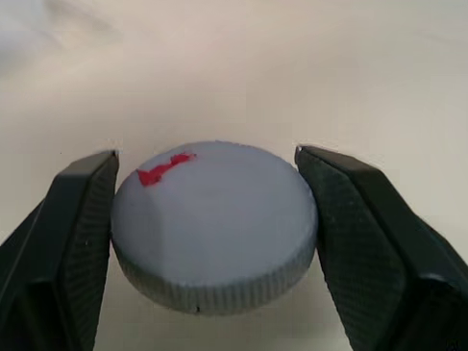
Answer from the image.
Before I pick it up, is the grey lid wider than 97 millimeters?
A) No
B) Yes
A
